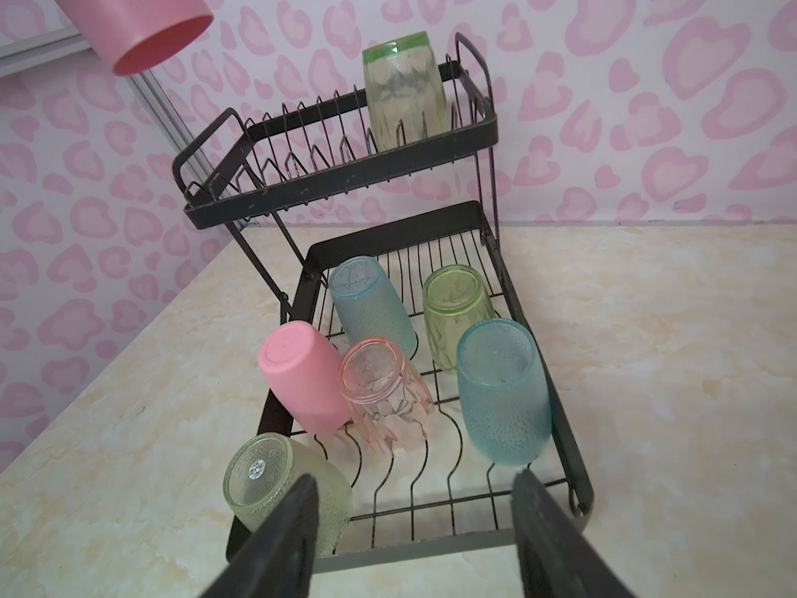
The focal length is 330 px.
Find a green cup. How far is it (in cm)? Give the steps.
Pixel: (404, 93)
Edges: (367, 101), (441, 80)
Size in the image = √((441 − 367)² + (101 − 80)²) = 77 px
Physical size ≈ 7.0 cm
Depth = focal length × physical size ÷ size in the image = 330 × 7.0 ÷ 77 = 30.0 cm
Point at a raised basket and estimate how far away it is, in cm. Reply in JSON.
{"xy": [474, 130], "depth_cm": 24.9}
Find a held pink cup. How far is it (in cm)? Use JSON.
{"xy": [153, 31], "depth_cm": 20.4}
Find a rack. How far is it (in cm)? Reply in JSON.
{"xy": [339, 178], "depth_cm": 26.6}
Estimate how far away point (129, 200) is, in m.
0.674
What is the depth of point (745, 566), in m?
0.240
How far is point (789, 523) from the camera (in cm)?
24.9
